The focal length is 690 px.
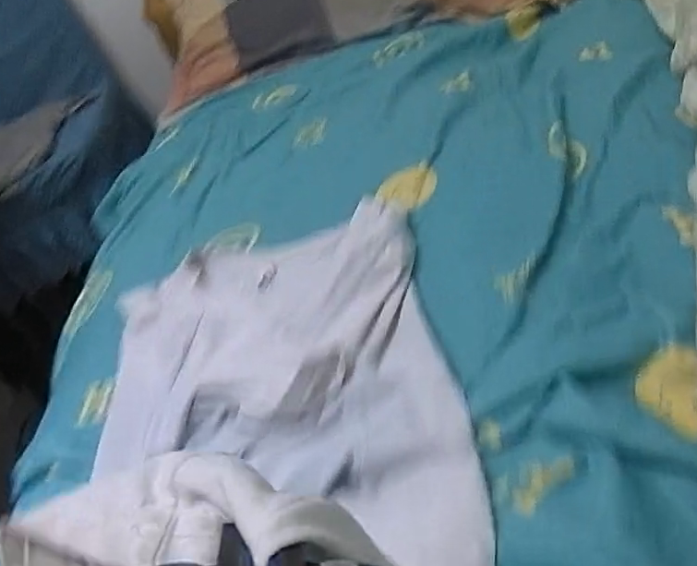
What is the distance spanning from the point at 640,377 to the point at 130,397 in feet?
1.39

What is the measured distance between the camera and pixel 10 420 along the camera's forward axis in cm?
138.1

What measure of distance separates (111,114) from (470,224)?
980 millimetres

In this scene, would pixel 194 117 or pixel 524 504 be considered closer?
pixel 524 504

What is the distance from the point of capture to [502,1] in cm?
96.4

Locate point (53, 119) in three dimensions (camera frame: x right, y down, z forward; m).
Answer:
(-0.597, -0.355, 1.301)

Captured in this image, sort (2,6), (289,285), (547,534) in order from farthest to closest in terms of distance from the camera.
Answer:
(2,6) → (289,285) → (547,534)

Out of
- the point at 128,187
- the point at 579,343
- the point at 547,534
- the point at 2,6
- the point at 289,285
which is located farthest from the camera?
the point at 2,6

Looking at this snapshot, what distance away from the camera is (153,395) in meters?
0.57

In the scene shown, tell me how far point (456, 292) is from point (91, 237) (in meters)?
0.92

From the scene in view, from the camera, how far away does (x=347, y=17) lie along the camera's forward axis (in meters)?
1.04

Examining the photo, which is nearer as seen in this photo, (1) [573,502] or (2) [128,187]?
(1) [573,502]

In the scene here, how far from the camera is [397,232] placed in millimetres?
622

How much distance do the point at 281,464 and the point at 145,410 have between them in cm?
15.9

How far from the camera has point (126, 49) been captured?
4.809ft

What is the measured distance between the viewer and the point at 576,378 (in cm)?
45.6

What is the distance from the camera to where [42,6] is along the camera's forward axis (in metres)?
1.34

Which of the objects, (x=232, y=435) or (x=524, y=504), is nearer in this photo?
(x=524, y=504)

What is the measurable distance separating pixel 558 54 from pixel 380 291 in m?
0.47

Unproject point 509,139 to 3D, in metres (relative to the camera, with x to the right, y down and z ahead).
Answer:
(0.174, -0.155, 0.713)

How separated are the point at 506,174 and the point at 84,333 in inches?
19.50

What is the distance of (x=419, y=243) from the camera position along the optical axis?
63.0 cm

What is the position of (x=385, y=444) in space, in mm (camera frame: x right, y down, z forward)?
(26, 106, 444)
